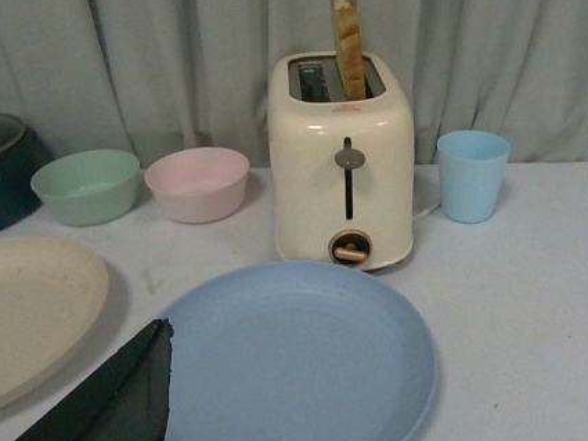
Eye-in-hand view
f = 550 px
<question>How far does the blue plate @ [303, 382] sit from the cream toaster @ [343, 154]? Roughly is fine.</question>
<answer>approximately 7 in</answer>
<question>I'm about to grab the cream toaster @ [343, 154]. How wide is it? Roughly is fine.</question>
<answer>approximately 5 in</answer>
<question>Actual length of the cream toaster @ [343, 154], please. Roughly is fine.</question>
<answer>approximately 7 in</answer>
